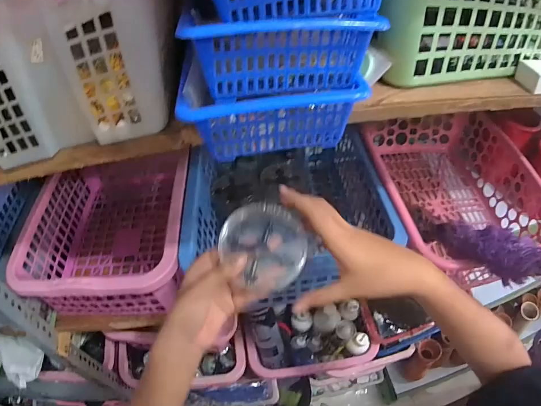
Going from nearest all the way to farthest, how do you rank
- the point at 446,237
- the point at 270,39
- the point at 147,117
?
the point at 270,39 < the point at 147,117 < the point at 446,237

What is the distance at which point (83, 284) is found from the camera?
428mm

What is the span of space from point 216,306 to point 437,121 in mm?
670

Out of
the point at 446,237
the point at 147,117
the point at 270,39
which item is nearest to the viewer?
the point at 270,39

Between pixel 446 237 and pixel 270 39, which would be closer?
pixel 270 39

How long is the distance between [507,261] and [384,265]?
173 millimetres

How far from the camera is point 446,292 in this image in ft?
0.986

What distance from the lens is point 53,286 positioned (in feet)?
1.394

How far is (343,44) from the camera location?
0.202m

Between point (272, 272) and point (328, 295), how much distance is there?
0.216 feet

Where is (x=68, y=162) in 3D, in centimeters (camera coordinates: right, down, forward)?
(-19.4, -3.7, 29.4)

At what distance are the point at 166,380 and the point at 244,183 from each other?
40.4 centimetres

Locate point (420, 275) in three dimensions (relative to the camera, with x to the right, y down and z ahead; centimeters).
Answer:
(14.1, 6.9, 30.3)

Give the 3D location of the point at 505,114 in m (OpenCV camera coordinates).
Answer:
(0.489, -0.181, 0.594)

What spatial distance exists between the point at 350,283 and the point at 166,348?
0.197 meters

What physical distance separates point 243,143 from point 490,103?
274 millimetres

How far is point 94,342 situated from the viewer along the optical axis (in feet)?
2.396

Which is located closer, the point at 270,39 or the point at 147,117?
the point at 270,39

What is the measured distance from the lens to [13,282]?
1.376 ft

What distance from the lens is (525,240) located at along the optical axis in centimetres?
33.7

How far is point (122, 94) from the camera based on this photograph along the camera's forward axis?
255 mm

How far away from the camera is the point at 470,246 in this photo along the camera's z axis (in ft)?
1.297
